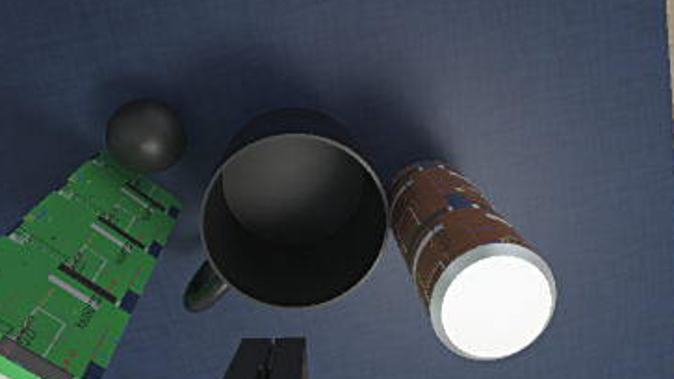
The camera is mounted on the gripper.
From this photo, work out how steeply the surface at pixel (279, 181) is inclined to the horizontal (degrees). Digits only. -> 0
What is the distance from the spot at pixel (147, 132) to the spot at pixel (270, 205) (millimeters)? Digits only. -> 84
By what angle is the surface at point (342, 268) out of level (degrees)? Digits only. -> 89
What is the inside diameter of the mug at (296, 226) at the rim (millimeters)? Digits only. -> 84
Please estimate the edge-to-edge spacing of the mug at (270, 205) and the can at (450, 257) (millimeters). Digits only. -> 10
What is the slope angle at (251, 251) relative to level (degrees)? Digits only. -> 88
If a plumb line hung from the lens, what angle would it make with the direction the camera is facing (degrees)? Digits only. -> 18
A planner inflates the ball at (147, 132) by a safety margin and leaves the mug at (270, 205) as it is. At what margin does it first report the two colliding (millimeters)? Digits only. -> 19
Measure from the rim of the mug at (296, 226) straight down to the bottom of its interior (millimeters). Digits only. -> 73
